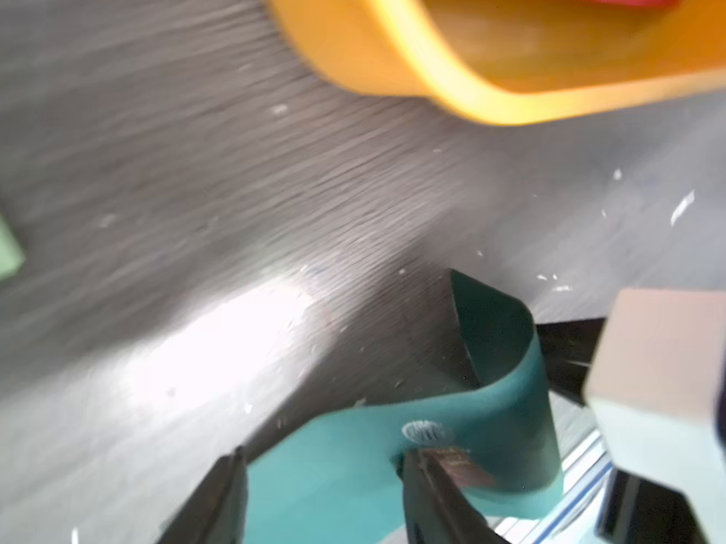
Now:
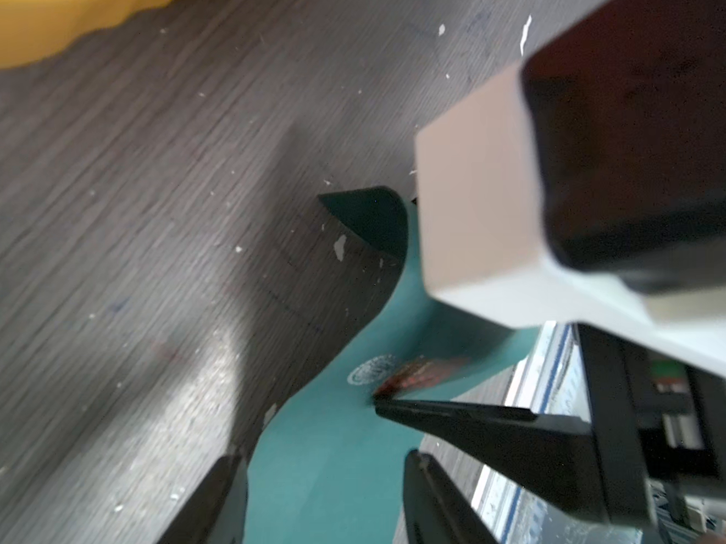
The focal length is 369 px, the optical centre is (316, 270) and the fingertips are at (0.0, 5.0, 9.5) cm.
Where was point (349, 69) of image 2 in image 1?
[536, 175]
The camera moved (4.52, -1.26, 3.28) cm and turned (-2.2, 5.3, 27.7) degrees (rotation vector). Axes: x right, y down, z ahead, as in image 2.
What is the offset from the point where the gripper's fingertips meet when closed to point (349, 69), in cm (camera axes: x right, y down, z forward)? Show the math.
Same point in image 1: (536, 175)
Lens distortion: small
Corrected for the turn = (536, 175) rotated by (2.2, -5.3, -27.7) degrees = (427, 83)
Shift in x = 427 - 349 = 78 px
Pixels from centre = 427 - 316 = 111 px
Depth = (focal length × move right - pixels from centre × move ahead) / shift = (369 × 4.52 - 111 × 3.28) / 78 = (1667.88 - 364.08) / 78 = 1303.8 / 78 = 16.7 cm
Right of the camera ≈ 1.5 cm
Down from the camera ≈ -8.5 cm
From the fingertips = (right, down, depth) - fingertips = (1.5, -8.5, 16.7) - (0.0, 5.0, 9.5) = (1.5, -13.5, 7.2) cm
Between the fingers? no
